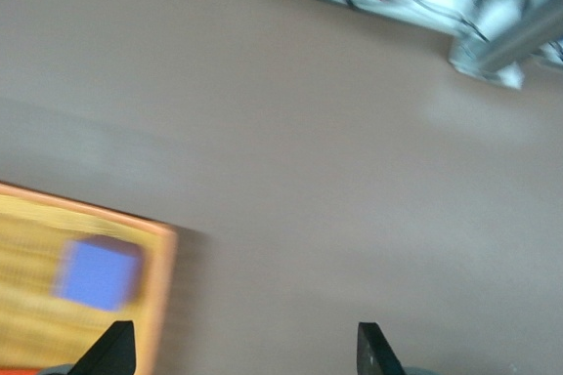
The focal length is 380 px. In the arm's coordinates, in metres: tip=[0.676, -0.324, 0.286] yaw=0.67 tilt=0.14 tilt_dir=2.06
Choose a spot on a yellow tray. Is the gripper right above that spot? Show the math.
Yellow tray: pixel (14, 231)
Where the gripper would land: (256, 267)
Error right in the image ≈ -0.284 m
Error up in the image ≈ 0.048 m
Image right, in the arm's axes = (cos(yaw), sin(yaw)) = (cos(0.67), sin(0.67)) = (0.784, 0.621)
Image up, in the arm's axes = (-sin(yaw), cos(yaw)) = (-0.621, 0.784)
Move = error right · image right + error up · image up = -0.284 · (0.784, 0.621) + 0.048 · (-0.621, 0.784) = (-0.252, -0.139) m
Target = tip + move = (0.676, -0.324) + (-0.252, -0.139) = (0.424, -0.463) m
Distance to move = √((-0.252)² + (-0.139)²) = 0.288 m
Lined up (within 0.02 m)? 0.288 ≥ 0.02, so no
